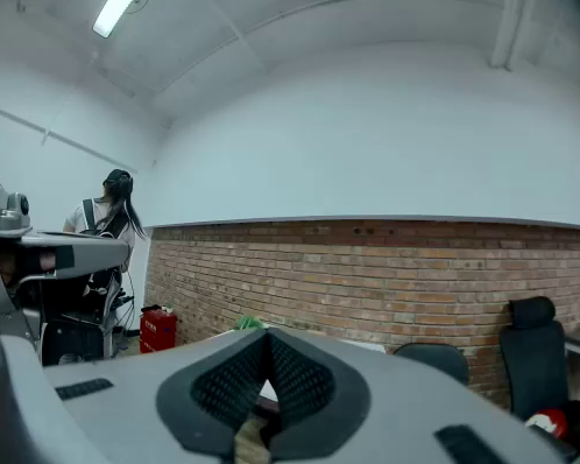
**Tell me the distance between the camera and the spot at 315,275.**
1022 mm

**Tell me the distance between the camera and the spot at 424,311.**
767 mm

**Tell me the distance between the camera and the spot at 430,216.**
763 mm

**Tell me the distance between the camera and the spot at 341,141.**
1002 mm

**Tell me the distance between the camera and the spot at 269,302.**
1078 mm

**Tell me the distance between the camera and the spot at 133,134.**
1596 mm

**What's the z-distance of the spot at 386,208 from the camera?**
840 mm

